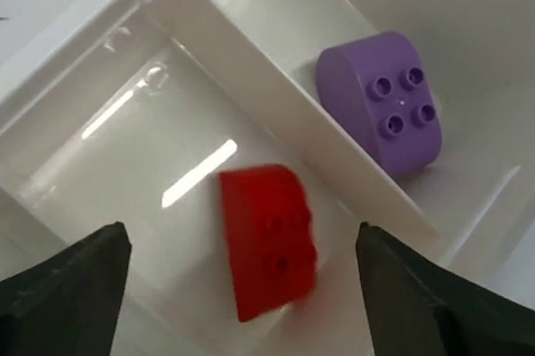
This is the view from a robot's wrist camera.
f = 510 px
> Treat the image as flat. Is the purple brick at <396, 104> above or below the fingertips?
Above.
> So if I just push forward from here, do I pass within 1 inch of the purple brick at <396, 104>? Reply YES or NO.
NO.
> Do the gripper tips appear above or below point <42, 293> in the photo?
Above.
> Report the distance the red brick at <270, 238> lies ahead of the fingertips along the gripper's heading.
32 millimeters.
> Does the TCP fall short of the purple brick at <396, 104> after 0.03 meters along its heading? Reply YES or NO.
YES.
